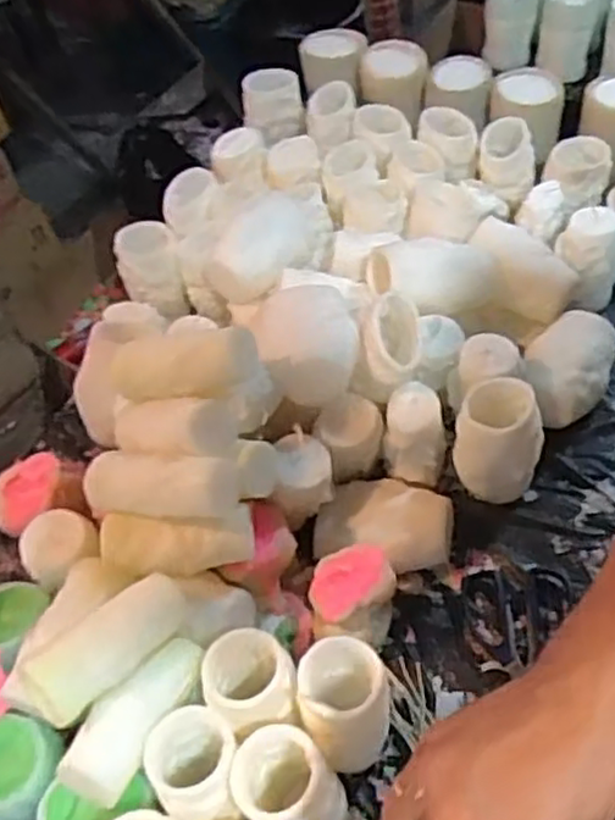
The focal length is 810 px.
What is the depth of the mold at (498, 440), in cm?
73.2
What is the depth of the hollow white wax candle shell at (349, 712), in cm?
59.7
